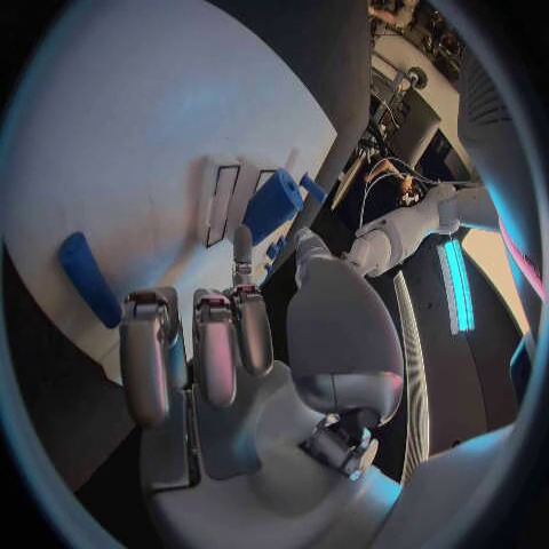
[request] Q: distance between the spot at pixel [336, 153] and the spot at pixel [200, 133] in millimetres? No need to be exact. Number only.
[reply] 387
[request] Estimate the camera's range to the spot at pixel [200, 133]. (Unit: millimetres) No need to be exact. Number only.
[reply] 67
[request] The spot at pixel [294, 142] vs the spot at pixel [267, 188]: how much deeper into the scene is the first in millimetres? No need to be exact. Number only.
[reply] 39
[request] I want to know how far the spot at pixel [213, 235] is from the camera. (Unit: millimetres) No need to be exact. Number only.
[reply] 117
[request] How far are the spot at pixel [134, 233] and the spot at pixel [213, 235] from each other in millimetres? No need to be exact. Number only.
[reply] 61
